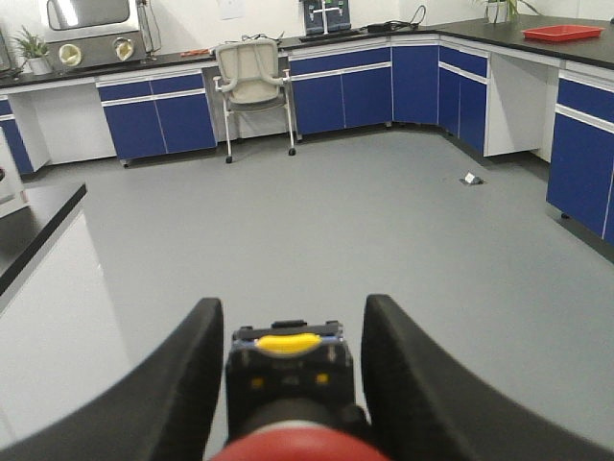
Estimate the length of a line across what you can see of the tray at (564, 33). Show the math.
True size: about 35.9 cm
Opposite edges: (523, 33), (600, 33)
Size in the image = 600 - 523 = 77 px
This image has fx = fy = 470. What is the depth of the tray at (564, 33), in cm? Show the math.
Distance from the camera = focal length * true size / size in the image = 470 * 35.9 / 77 = 219.1 cm
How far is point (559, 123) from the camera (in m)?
2.052
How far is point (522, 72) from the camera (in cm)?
269.5
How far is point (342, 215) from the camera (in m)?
2.583
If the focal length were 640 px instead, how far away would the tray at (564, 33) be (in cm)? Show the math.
Distance from the camera = focal length * true size / size in the image = 640 * 35.9 / 77 = 298.4 cm
